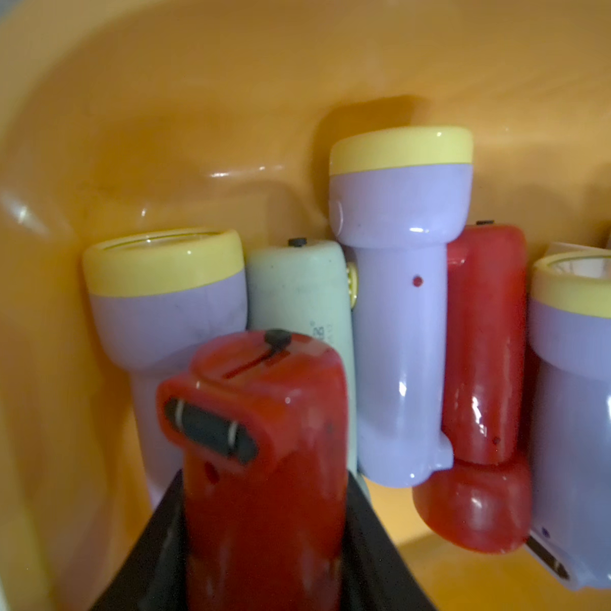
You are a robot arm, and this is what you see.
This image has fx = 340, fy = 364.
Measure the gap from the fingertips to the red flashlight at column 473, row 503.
The red flashlight at column 473, row 503 sits 91 millimetres from the gripper's fingertips.
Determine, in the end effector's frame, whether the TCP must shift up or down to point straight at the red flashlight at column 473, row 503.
To aim directly at the red flashlight at column 473, row 503, the end effector must shift, in its own frame, down.
